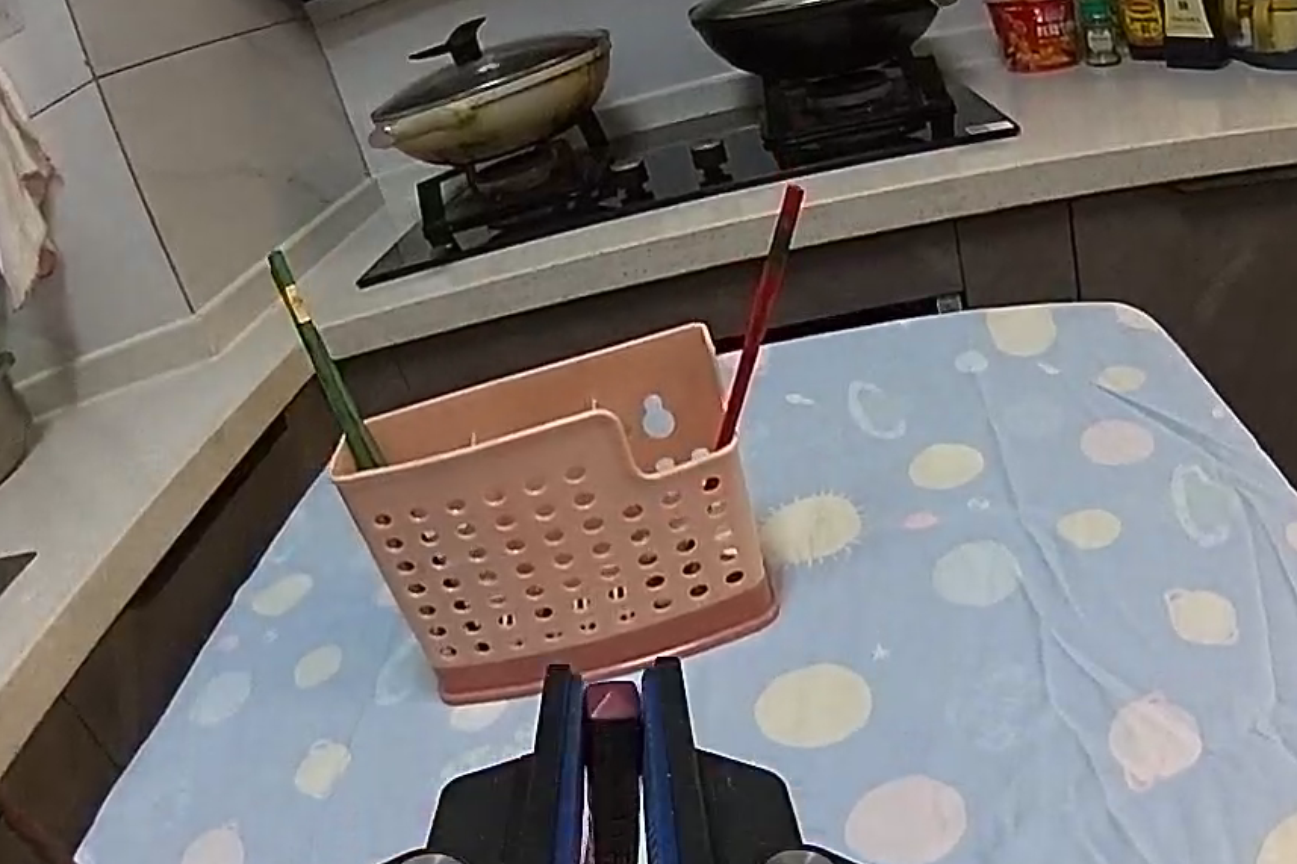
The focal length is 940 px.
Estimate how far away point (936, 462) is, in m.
0.549
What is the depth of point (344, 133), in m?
1.424
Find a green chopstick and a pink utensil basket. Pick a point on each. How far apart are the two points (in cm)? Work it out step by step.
Green chopstick: at (320, 357), depth ~ 45.5 cm
Pink utensil basket: at (547, 515), depth ~ 43.2 cm
Gap across the image ~ 14.0 cm
Depth gap = 45.5 - 43.2 = 2.3 cm
Distance = sqrt(gap across the image**2 + depth gap**2) = sqrt(14.0**2 + 2.3**2) = 14.2 cm
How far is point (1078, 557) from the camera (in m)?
0.441
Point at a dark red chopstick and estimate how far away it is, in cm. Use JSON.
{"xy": [731, 419], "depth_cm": 43.3}
